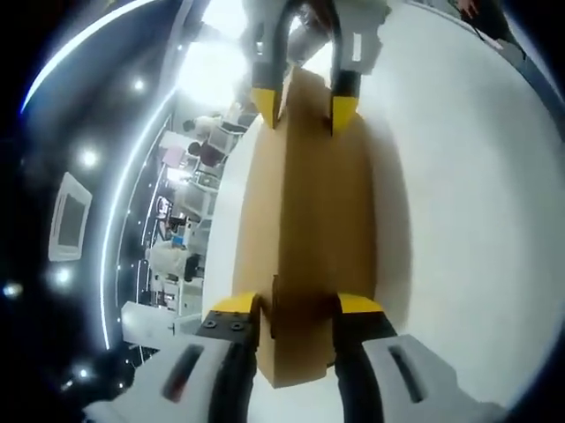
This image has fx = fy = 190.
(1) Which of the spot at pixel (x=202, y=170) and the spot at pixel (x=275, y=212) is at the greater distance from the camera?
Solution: The spot at pixel (x=202, y=170).
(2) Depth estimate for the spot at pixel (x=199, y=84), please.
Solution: About 3.298 m.
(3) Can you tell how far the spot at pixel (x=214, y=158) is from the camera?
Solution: About 2.697 m.
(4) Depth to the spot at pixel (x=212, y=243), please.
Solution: About 0.837 m.
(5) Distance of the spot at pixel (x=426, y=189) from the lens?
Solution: About 0.136 m.
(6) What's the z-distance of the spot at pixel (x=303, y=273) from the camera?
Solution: About 0.113 m.
